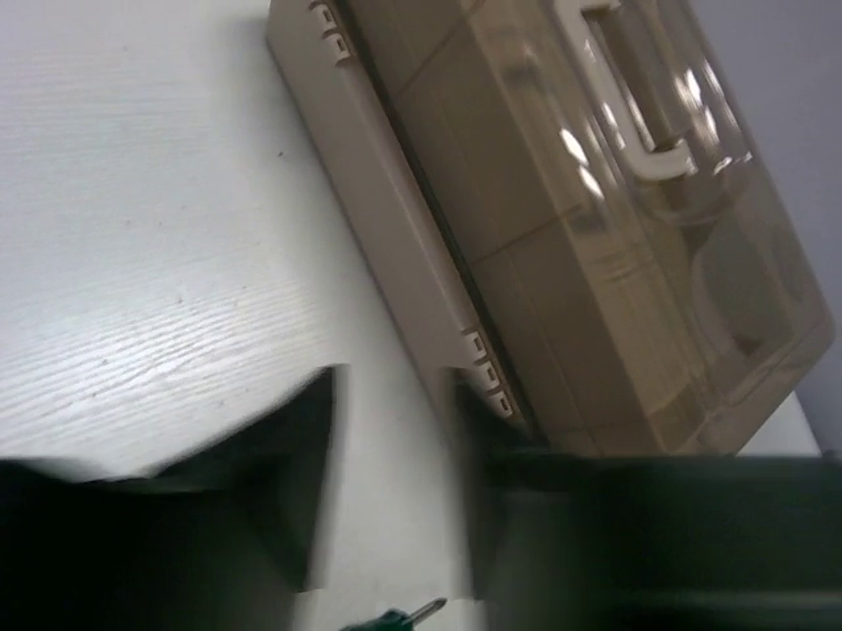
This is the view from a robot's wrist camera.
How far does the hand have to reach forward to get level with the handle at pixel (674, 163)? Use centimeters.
Estimated 16.0 cm.
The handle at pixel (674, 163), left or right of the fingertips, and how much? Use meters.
0.146 m to the right to line up with the handle at pixel (674, 163).
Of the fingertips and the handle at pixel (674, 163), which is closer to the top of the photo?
The handle at pixel (674, 163) is nearer the top of the photo than the fingertips.
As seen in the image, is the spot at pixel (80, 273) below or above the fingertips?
In the image, the spot at pixel (80, 273) is above the fingertips.
